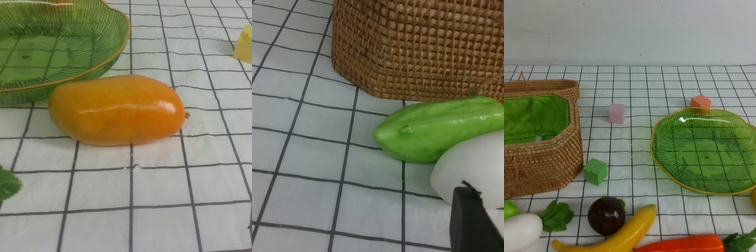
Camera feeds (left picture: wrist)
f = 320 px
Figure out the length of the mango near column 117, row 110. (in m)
0.114 meters, roughly.

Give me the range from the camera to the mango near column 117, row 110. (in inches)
It's 10.2 inches away.

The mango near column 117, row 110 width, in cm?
It measures about 6.1 centimeters.

